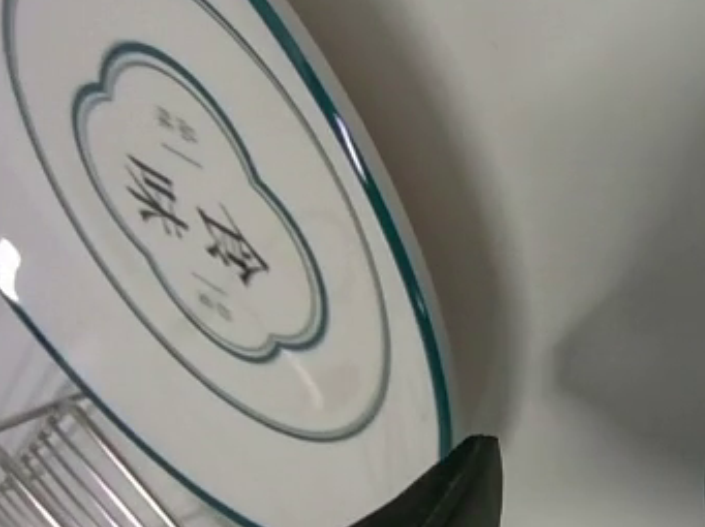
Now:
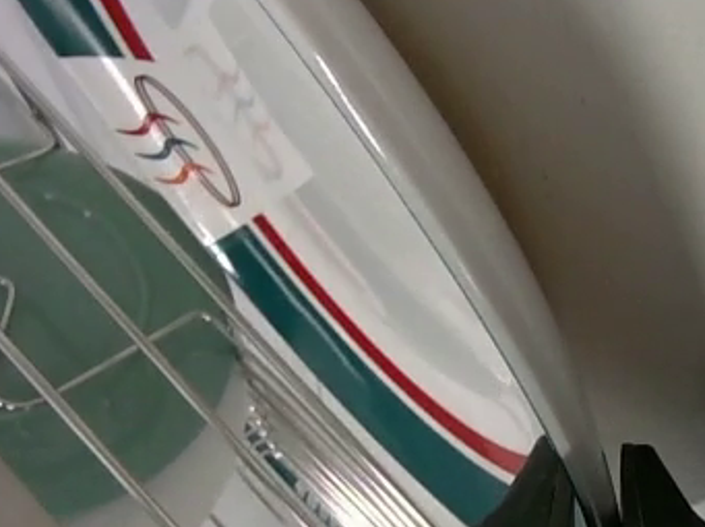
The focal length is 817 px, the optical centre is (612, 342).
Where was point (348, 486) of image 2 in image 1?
out of view
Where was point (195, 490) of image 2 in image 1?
out of view
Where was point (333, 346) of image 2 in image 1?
out of view
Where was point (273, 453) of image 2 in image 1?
out of view
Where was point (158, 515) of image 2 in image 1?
out of view
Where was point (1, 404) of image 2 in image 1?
out of view
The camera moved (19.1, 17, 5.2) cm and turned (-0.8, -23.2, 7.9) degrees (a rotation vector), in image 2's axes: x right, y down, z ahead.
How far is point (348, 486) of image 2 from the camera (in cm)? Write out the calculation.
Match in image 1: out of view, so can't triangulate
Depth by eye: about 28.5 cm
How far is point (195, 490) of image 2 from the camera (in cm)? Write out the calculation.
Match in image 1: out of view, so can't triangulate
Depth by eye: about 28.2 cm
